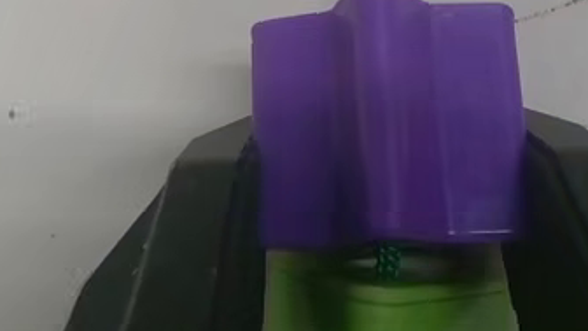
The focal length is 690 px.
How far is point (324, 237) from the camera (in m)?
0.081
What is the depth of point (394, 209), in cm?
7.6
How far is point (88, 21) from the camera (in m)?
0.118
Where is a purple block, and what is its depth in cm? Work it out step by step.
Position in the image: (389, 102)
Edge pixels: (255, 116), (521, 103)
Size in pixels = √((521 - 255)² + (116 - 103)²) = 266 px
Real size ≈ 3.2 cm
Distance from the camera = focal length × real size / size in pixels = 690 × 3.2 / 266 = 8.3 cm
